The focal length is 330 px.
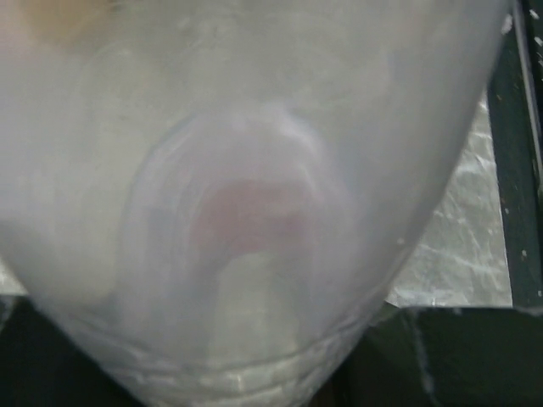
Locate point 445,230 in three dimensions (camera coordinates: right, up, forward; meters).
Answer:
(0.115, -0.016, 0.217)

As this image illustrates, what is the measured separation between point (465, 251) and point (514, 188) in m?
0.054

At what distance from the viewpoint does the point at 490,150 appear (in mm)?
219

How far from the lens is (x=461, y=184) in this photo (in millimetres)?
219

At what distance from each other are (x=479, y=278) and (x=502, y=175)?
70 mm

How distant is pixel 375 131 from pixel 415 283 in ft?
0.385

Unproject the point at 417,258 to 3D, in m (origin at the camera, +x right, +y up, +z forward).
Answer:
(0.097, -0.035, 0.219)

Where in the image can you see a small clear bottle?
(246, 212)

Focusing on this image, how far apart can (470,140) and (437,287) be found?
0.102 meters

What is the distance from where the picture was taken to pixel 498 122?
0.224 m

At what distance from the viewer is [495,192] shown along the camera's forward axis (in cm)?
21.4

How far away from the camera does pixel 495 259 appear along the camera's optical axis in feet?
0.679

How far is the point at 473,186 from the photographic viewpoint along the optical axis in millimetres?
217

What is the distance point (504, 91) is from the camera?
22.6cm

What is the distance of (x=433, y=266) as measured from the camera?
215 mm
